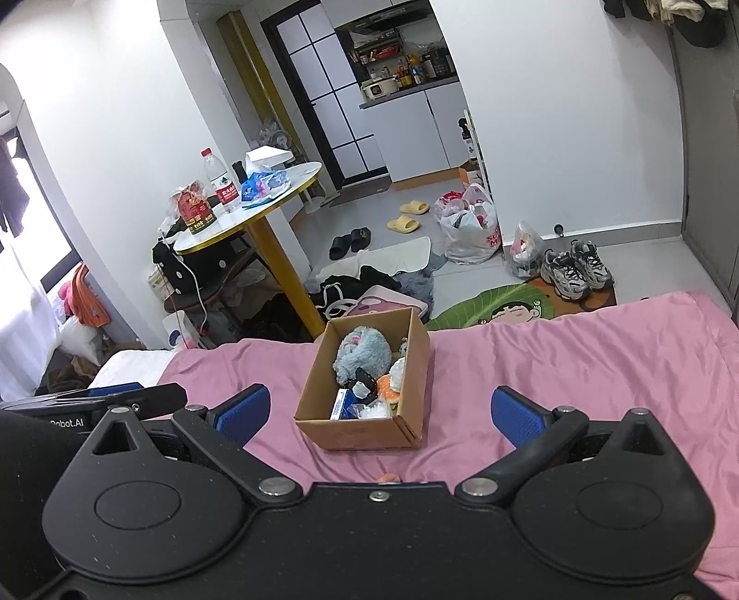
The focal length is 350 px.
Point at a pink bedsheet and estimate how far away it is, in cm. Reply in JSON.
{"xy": [665, 355], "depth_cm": 37.0}
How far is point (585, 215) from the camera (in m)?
1.25
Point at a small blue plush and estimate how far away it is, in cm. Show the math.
Pixel: (365, 349)
Edge pixels: (336, 360), (390, 348)
Size in pixels = √((390 - 336)² + (360 - 348)²) = 55 px
Actual size ≈ 9.0 cm
Depth = focal length · actual size / size in pixels = 350 · 9.0 / 55 = 57.3 cm
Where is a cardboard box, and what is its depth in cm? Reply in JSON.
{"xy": [404, 430], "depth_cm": 40.8}
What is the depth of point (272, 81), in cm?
262.4
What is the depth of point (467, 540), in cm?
4.3
